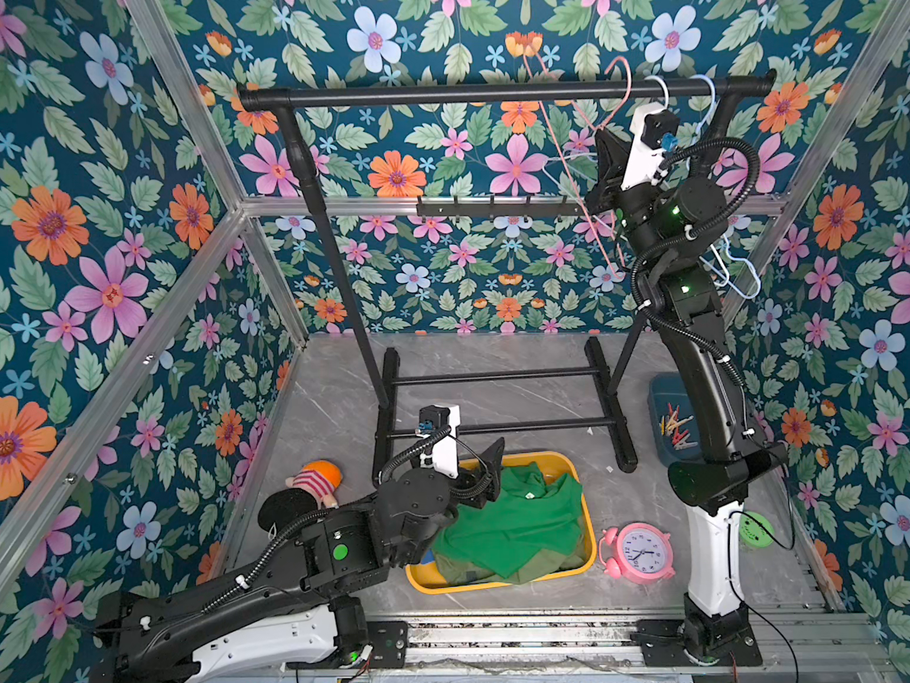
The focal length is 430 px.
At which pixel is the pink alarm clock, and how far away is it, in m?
(628, 553), 0.831 m
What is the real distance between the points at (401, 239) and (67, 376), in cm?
66.5
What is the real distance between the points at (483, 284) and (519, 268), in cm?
10.6
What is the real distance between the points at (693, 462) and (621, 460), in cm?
38.3
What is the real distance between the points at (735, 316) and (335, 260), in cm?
103.8
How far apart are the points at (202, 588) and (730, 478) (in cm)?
58.8
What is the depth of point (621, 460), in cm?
96.4
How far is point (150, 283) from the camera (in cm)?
73.2
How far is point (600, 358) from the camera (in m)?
1.150
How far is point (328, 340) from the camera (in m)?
1.246
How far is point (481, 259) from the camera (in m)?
1.087
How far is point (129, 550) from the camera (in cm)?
69.2
